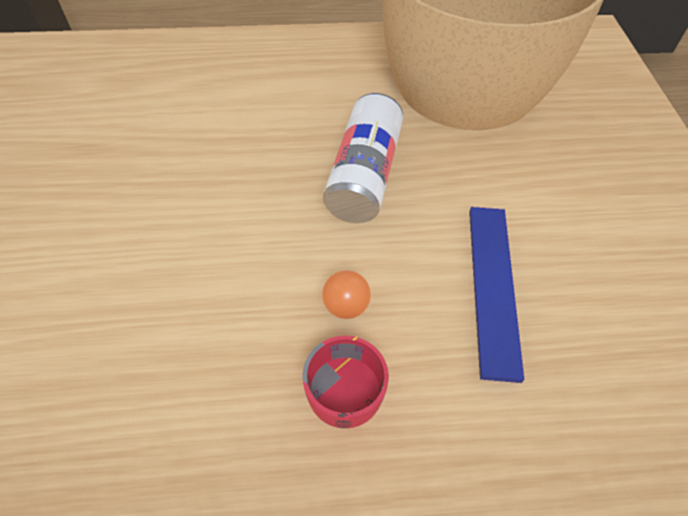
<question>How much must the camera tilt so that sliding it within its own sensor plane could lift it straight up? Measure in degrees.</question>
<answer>55</answer>
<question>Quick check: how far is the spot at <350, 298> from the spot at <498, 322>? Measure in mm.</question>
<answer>124</answer>
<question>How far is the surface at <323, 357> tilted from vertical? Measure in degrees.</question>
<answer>5</answer>
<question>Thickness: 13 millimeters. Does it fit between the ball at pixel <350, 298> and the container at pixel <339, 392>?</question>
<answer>Yes.</answer>
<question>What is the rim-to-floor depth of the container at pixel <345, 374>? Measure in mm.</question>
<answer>29</answer>
